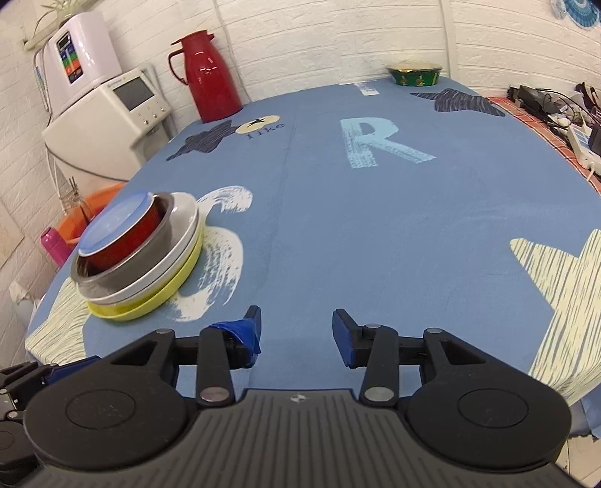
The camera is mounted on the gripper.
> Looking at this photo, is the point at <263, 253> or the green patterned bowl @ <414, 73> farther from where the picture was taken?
Depth comparison of the point at <263, 253> and the green patterned bowl @ <414, 73>: the farther is the green patterned bowl @ <414, 73>.
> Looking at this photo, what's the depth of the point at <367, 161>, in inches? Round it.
Looking through the camera, the point at <367, 161> is about 14 inches away.
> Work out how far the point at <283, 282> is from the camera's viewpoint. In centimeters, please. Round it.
The point at <283, 282> sits 24 centimeters from the camera.
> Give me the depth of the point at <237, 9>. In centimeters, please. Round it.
Measured from the camera, the point at <237, 9> is 61 centimeters away.
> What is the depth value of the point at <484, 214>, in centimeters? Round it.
The point at <484, 214> sits 24 centimeters from the camera.
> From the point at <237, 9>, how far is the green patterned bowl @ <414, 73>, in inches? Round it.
distance from the point at <237, 9> to the green patterned bowl @ <414, 73> is roughly 22 inches
